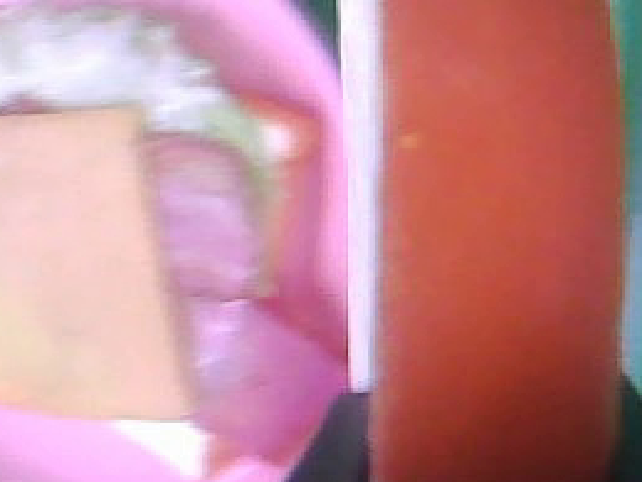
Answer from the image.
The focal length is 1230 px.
How much distance separates the camera from the point at x=18, y=211? Measure in centimeters. Round it. Return JSON.
=> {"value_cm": 35}
Need depth of the point at x=176, y=38 from the camera. Measure in centimeters. Round it. Return JSON.
=> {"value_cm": 33}
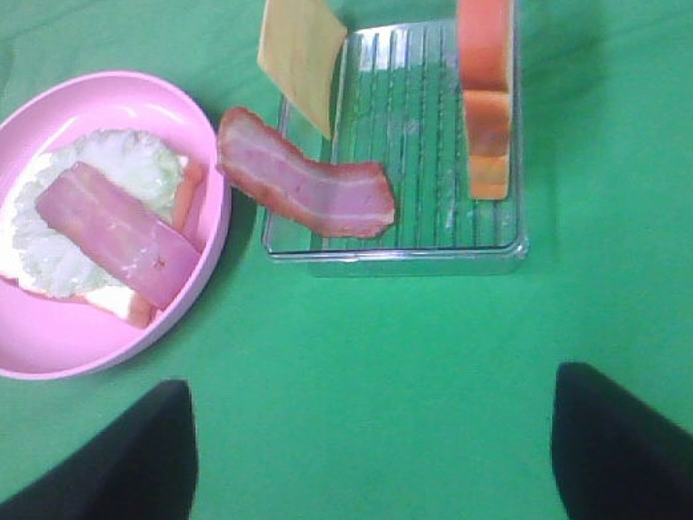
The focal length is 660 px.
How much distance separates the camera from the point at x=161, y=512? Measure in centimeters. Round it. Return JSON.
=> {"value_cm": 10}
Need depth of the point at x=520, y=170 from the camera. Measure in centimeters. Round it. Return JSON.
=> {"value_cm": 34}
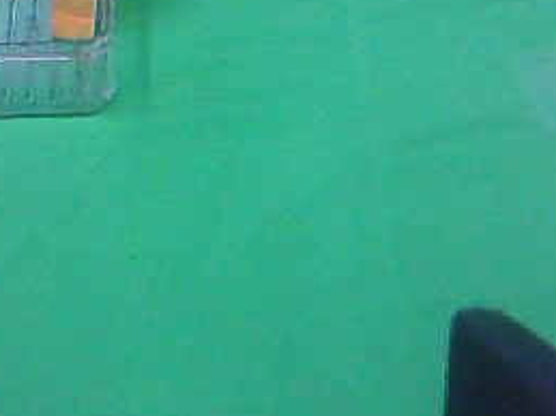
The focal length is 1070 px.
How much distance separates the camera from the point at x=548, y=194? Measure in centimeters. Round it. Return JSON.
=> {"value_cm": 45}
Need depth of the point at x=434, y=50 from the camera. Measure in centimeters. Round it. Return JSON.
=> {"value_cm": 49}
